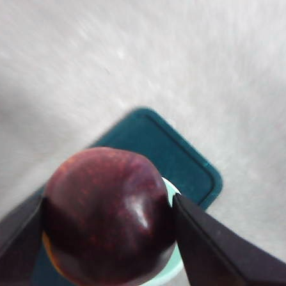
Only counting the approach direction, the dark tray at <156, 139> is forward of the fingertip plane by 28.1 cm.
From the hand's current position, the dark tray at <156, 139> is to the right.
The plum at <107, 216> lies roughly 2.1 cm from the fingertips.
